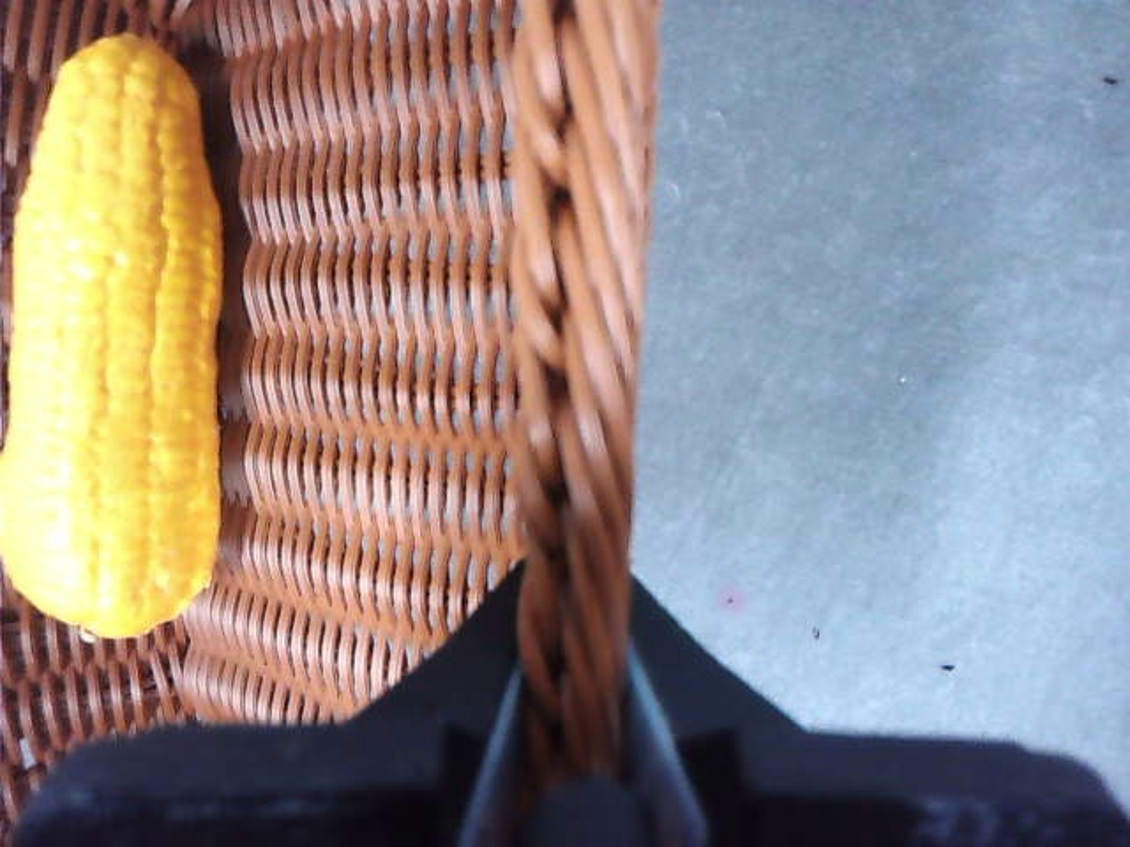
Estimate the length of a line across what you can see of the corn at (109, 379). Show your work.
Physical size ≈ 14.6 cm
Opposite edges: (108, 636), (112, 37)
Size in pixels = √((112 − 108)² + (636 − 37)²) = 599 px
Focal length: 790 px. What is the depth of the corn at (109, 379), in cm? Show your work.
Distance from the camera = focal length × physical size ÷ size in pixels = 790 × 14.6 ÷ 599 = 19.3 cm
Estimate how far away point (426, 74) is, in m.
0.178
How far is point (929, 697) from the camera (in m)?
0.328
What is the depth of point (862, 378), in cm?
32.9
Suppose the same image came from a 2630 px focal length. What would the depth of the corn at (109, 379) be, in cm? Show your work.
Distance from the camera = focal length × physical size ÷ size in pixels = 2630 × 14.6 ÷ 599 = 64.1 cm
